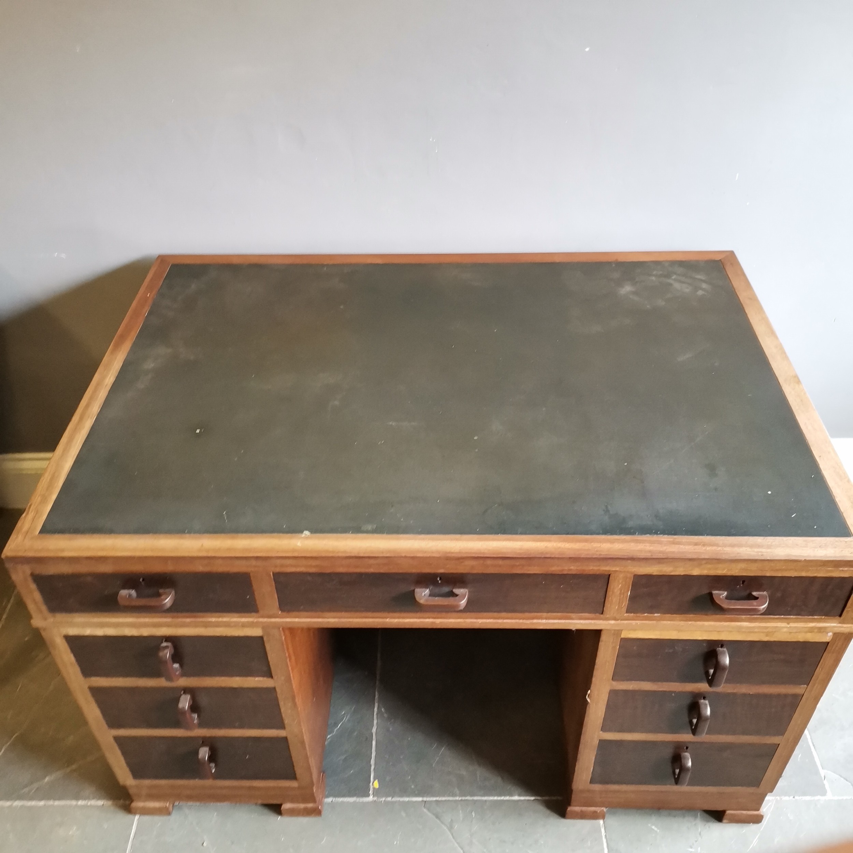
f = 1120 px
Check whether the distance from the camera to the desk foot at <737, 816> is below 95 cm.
nope
